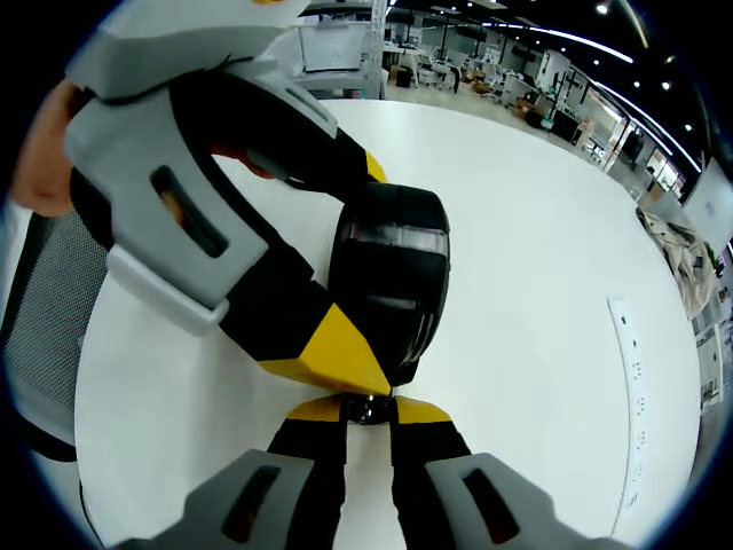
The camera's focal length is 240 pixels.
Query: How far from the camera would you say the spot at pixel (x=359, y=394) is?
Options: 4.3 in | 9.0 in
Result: 4.3 in
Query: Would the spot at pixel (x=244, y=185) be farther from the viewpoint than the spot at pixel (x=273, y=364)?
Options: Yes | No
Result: Yes
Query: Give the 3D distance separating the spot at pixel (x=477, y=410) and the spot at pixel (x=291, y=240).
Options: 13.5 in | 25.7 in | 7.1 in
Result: 7.1 in
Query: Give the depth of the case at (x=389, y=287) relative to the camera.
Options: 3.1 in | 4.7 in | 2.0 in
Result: 3.1 in
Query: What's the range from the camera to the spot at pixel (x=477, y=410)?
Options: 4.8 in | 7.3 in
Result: 4.8 in
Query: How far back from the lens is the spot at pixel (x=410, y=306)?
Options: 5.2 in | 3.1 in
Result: 3.1 in
